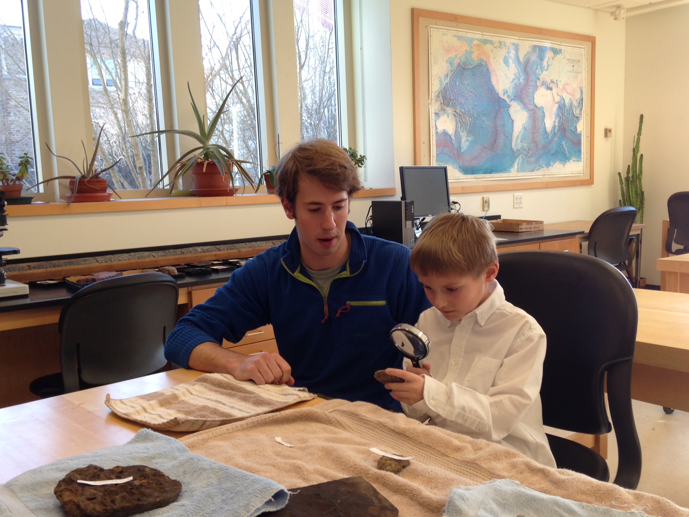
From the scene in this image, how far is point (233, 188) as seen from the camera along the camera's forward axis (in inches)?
141

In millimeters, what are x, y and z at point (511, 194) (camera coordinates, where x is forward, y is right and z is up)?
(4942, 1310, 504)

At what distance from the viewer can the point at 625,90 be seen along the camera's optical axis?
5879mm

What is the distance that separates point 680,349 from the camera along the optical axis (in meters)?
1.47

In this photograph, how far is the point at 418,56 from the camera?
4260mm

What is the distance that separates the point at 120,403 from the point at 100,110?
253cm

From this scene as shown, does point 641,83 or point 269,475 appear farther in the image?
point 641,83

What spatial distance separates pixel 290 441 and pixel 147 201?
2455 millimetres

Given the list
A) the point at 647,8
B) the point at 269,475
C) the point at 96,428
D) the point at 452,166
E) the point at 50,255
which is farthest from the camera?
the point at 647,8

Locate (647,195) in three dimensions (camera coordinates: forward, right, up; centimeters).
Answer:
(588, 284, 59)

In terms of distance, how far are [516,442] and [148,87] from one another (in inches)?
117

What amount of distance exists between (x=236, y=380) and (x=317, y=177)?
511 mm

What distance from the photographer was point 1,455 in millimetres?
1009

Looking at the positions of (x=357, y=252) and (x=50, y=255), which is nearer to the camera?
(x=357, y=252)

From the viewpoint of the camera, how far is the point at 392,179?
4.25 metres

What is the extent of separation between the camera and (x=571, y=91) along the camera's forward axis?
17.4ft

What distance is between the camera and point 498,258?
1543mm

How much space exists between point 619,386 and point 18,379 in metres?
2.55

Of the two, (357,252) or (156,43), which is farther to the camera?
(156,43)

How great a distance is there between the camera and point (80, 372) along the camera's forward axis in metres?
2.30

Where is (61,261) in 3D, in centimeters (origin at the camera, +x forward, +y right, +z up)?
(294, -131, -1)

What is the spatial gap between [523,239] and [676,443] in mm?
1442

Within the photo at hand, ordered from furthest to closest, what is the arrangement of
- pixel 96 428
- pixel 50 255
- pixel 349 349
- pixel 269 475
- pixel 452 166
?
pixel 452 166
pixel 50 255
pixel 349 349
pixel 96 428
pixel 269 475
